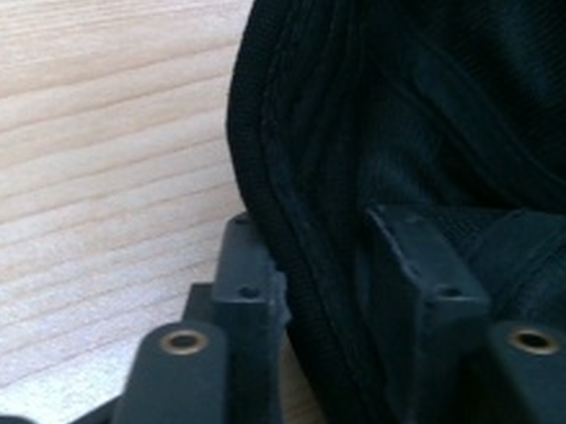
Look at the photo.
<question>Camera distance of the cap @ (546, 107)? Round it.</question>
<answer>13cm.</answer>
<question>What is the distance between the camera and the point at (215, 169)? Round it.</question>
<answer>15cm.</answer>
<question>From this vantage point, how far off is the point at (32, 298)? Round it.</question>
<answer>12cm.</answer>
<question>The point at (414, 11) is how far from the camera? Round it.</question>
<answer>13cm.</answer>
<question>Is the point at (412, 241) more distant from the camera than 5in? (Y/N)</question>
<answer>N.</answer>
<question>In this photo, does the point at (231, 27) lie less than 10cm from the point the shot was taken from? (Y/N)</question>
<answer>N.</answer>
